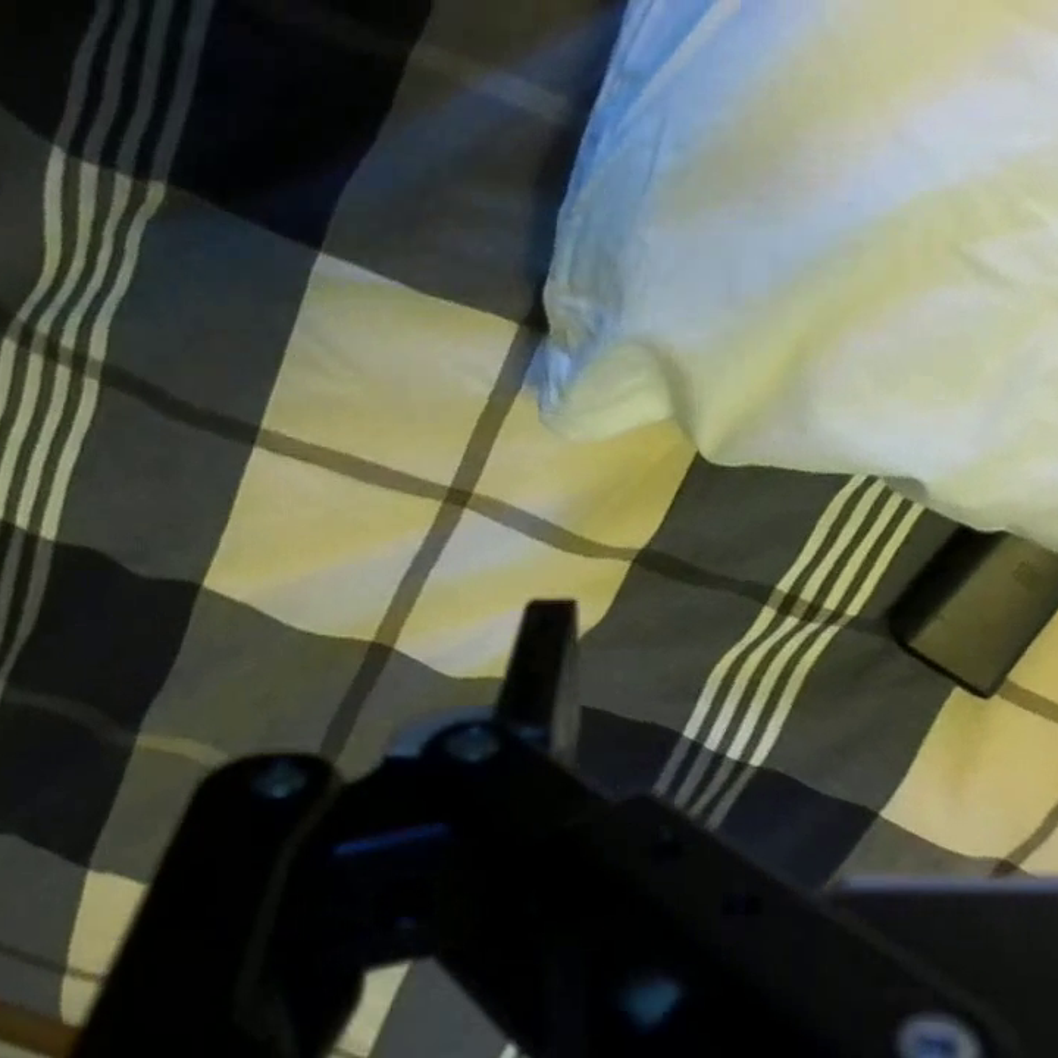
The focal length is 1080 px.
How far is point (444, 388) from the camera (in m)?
0.40
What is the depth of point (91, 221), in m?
0.38
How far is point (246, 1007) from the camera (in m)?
0.08
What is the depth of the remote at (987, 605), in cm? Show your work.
True size ≈ 5.6 cm
Endpoints: (924, 561), (1035, 639)
Apparent size = √((1035 - 924)² + (639 - 561)²) = 136 px
Distance = focal length × true size / apparent size = 1080 × 5.6 / 136 = 44.5 cm
